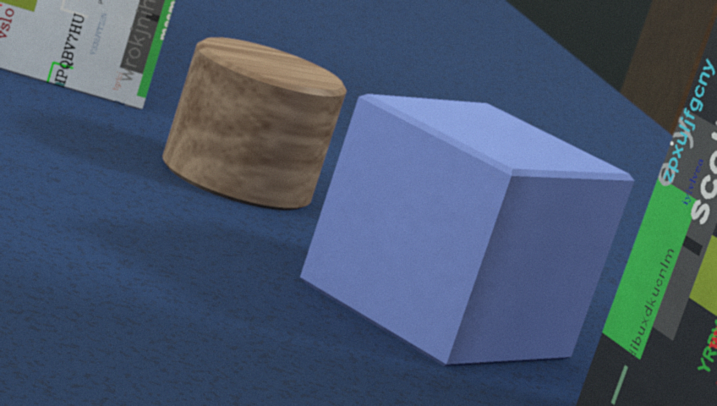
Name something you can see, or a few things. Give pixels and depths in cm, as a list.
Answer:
- cube (465,230): 54.2 cm

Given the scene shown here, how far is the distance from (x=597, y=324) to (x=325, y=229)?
0.308 ft

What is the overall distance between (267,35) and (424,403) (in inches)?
14.26

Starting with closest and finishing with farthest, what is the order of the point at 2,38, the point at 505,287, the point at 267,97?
the point at 505,287
the point at 267,97
the point at 2,38

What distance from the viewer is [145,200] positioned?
0.601m

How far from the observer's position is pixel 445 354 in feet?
1.788

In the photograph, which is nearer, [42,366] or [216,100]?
[42,366]

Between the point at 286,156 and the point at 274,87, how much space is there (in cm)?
2.0

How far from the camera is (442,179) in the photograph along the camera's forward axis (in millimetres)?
546

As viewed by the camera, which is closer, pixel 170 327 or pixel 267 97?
pixel 170 327

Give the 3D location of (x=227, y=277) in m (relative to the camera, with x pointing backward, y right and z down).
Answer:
(-0.560, -0.031, 0.018)

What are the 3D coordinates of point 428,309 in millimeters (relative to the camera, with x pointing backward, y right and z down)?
(-548, 16, 25)

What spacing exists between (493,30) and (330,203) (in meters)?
0.475

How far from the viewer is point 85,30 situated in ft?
2.239

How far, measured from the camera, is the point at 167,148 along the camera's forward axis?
63.8cm

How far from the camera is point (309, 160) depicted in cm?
63.1

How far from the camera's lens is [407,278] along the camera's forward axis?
553 millimetres

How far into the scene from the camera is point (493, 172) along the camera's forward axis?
53.7cm
